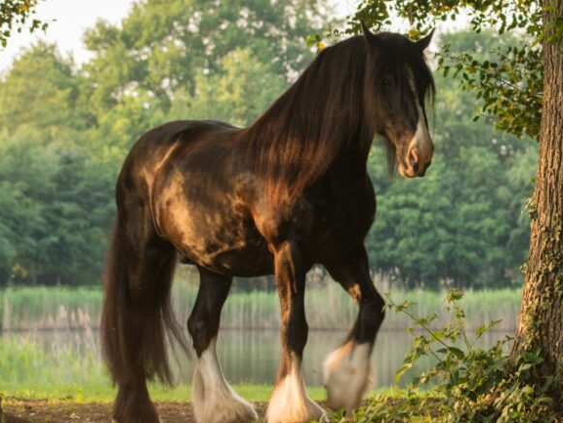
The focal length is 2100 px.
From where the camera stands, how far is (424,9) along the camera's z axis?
53.9 ft

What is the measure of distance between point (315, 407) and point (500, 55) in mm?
3970

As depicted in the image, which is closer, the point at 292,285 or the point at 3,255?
the point at 292,285

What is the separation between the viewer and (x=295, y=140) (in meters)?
13.1

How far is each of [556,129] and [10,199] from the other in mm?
67948

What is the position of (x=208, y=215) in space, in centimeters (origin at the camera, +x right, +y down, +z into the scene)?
(-51, 3, 1451)

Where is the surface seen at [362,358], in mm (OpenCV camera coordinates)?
(505, 913, 13118)

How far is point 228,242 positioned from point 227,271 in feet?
1.45

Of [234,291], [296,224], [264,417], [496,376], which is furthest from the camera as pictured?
[234,291]

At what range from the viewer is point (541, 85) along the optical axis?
15.5 meters

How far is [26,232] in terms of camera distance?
258ft

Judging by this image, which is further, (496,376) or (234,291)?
(234,291)

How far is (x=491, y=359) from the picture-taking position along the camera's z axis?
10.9m

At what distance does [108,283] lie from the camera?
1605 centimetres

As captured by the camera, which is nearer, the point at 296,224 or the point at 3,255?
the point at 296,224

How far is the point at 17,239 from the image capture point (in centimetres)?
7842

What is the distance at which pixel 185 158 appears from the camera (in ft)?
50.2

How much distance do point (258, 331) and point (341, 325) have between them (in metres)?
4.84

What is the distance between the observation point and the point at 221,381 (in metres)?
14.7

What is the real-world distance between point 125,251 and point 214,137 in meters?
1.45

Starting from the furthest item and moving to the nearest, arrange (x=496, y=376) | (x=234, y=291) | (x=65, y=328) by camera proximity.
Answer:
(x=234, y=291) → (x=65, y=328) → (x=496, y=376)

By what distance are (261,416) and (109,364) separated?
3.93ft

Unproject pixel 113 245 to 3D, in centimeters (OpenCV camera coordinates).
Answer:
(-131, 27, 1638)
